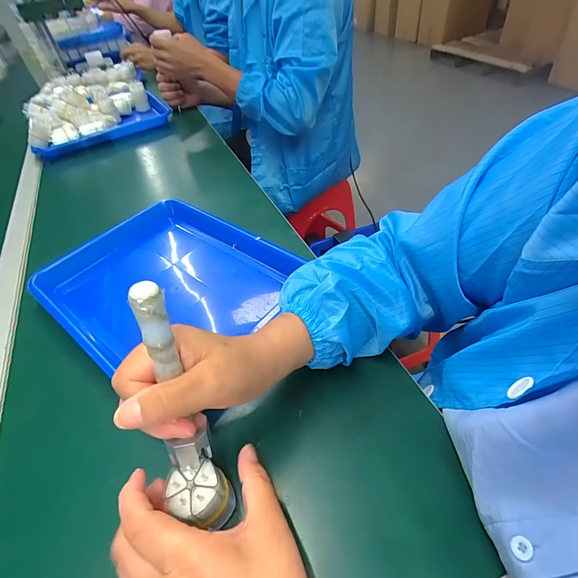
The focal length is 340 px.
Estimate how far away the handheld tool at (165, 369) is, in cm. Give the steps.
Opposite edges: (145, 280), (195, 469)
Physical size parallel to the image plane ≈ 12.6 cm
Apparent size = √((195 − 145)² + (469 − 280)²) = 196 px
Distance from the camera = focal length × physical size ÷ apparent size = 340 × 12.6 ÷ 196 = 21.9 cm
